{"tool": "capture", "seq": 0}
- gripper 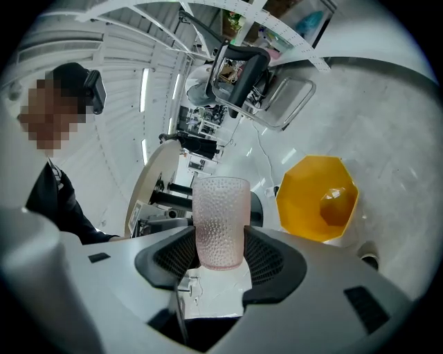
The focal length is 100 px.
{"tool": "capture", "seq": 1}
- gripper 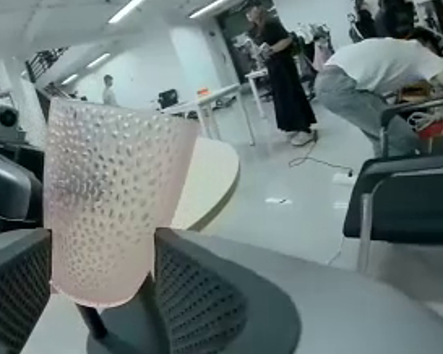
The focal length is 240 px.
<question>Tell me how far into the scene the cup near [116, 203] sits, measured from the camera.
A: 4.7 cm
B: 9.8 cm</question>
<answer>B</answer>
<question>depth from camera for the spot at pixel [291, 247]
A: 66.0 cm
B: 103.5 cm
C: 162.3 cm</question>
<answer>C</answer>
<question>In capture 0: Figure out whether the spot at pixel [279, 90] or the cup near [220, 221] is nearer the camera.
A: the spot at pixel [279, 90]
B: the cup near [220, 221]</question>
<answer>B</answer>
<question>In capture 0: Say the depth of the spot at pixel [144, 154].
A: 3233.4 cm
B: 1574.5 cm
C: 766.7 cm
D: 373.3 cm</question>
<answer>D</answer>
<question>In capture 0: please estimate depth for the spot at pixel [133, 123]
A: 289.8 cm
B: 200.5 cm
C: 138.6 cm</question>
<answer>A</answer>
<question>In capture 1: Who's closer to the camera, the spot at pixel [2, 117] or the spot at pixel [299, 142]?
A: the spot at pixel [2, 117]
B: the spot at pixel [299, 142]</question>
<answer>A</answer>
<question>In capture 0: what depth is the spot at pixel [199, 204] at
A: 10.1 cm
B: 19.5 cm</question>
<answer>A</answer>
